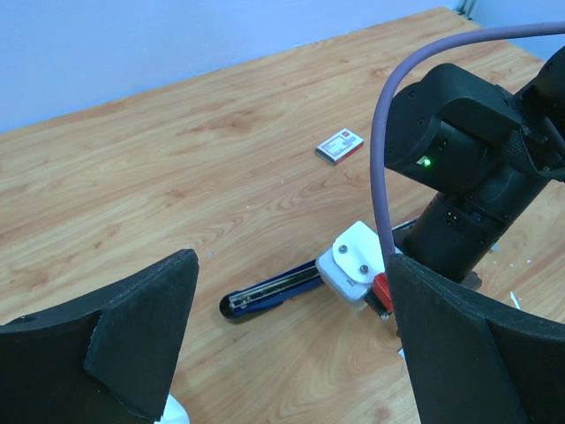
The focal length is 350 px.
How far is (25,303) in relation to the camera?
36.6 centimetres

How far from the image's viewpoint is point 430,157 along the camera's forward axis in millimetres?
205

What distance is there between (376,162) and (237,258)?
0.269 m

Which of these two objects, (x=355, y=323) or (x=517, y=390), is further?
(x=355, y=323)

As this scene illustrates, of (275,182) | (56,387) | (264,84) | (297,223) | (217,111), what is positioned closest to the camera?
(56,387)

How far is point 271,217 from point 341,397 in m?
0.223

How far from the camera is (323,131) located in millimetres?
558

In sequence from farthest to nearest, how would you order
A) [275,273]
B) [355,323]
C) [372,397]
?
[275,273] > [355,323] > [372,397]

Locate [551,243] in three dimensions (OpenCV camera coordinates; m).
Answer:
(0.350, 0.038, 0.453)

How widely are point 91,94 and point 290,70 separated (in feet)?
1.138

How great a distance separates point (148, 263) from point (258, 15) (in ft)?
1.569

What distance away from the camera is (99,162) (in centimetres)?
48.9

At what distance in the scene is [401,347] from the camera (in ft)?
1.183

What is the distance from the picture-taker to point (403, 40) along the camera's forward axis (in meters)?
0.753

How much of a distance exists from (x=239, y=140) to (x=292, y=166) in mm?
97

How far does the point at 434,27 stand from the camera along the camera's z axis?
2.614 ft

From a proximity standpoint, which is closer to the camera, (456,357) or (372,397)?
(456,357)

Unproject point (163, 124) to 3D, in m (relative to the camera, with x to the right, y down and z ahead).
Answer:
(-0.196, -0.142, 0.543)

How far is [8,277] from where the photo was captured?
38.1cm

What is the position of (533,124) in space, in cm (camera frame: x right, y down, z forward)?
(15.4, -5.6, 21.3)

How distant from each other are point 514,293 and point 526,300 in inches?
0.57

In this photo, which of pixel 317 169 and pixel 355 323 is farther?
pixel 317 169

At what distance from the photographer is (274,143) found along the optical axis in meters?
0.534
